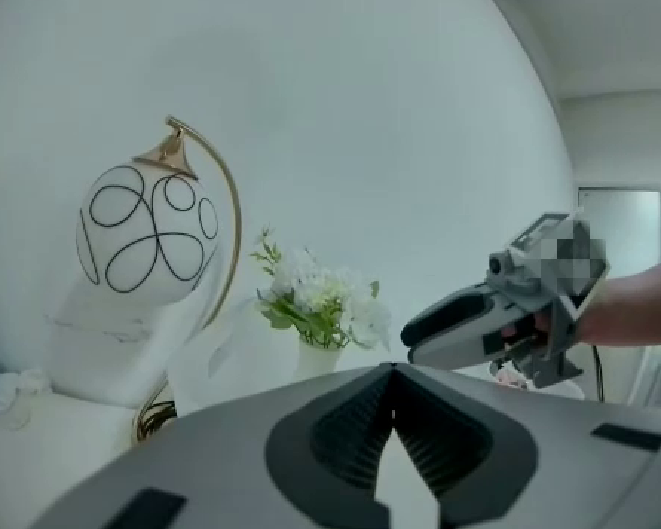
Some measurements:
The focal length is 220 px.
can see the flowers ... Yes.
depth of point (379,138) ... 0.42 m.
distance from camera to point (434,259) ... 0.54 m.
